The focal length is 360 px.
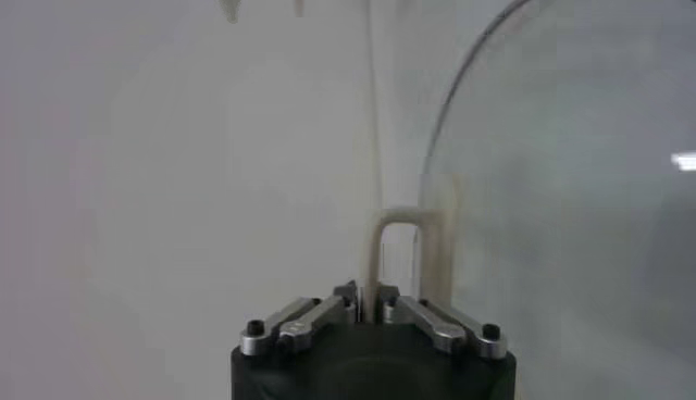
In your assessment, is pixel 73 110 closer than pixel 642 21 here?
No

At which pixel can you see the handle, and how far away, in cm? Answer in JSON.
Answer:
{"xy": [400, 254], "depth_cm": 51.6}

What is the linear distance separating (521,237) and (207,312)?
52.3cm

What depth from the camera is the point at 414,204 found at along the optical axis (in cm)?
44.7

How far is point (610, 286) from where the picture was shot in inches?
6.80

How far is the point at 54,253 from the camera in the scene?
56.5cm

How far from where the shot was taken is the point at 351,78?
1.971ft

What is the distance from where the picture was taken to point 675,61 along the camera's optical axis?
138 mm

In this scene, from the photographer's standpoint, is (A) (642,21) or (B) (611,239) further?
(B) (611,239)

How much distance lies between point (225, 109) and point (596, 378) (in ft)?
1.875

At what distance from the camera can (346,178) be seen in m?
0.604

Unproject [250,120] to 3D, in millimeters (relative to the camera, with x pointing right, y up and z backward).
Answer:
(-163, 133, -587)

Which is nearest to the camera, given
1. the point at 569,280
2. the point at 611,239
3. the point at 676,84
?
the point at 676,84

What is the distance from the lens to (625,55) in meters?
0.158

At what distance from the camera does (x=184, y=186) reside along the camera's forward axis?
580mm

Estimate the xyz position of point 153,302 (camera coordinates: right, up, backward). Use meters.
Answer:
(-0.321, -0.166, -0.583)

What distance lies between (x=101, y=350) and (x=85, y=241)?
18.0 cm

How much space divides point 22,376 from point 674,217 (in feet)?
2.707
